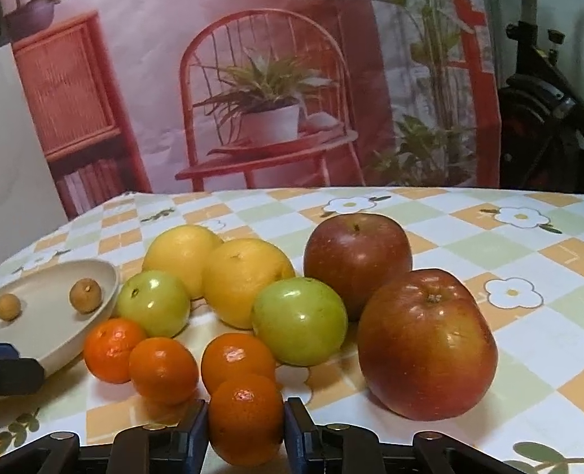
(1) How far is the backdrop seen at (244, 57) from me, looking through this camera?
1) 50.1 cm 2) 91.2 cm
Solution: 2
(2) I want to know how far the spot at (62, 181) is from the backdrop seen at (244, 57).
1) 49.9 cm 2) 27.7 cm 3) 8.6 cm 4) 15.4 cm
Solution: 1
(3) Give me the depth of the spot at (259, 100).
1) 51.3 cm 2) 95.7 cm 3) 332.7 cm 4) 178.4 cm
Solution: 2
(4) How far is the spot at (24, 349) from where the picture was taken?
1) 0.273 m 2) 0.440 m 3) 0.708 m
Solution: 1
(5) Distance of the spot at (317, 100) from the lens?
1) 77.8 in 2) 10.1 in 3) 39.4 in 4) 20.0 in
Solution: 3
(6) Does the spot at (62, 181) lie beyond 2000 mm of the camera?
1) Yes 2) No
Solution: 2
